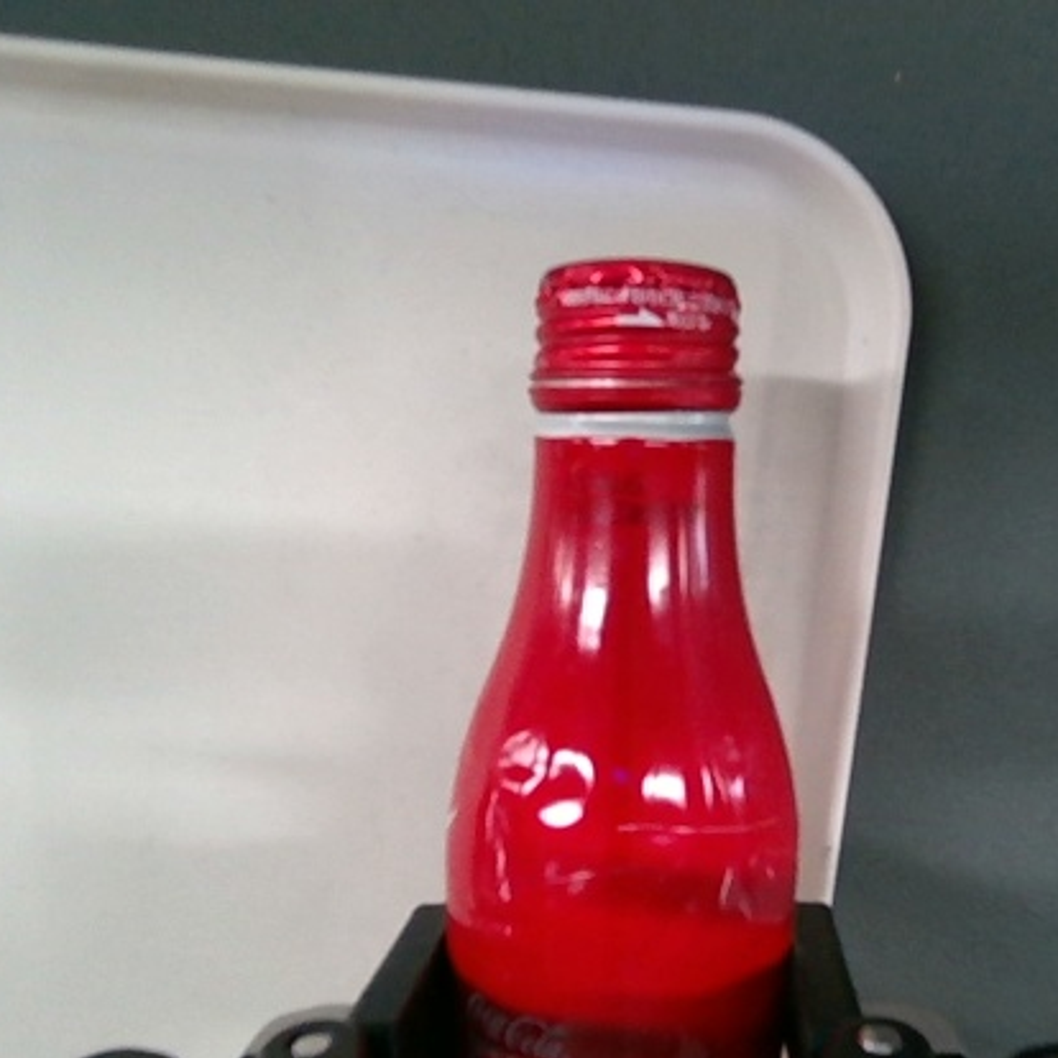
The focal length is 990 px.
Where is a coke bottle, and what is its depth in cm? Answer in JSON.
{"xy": [622, 742], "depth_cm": 11.8}
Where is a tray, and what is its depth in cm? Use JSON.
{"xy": [175, 512], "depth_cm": 20.0}
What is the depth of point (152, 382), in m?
0.197
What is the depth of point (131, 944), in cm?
21.0
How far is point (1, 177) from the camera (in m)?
0.193
